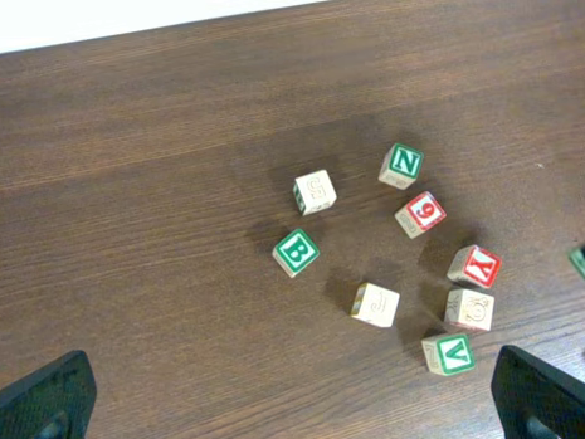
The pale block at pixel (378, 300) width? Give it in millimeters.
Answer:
A grasp on the pale block at pixel (378, 300) requires a jaw opening of about 37 mm.
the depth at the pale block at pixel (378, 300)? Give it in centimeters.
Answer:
Along the camera's viewing axis, the pale block at pixel (378, 300) is 35.9 cm out.
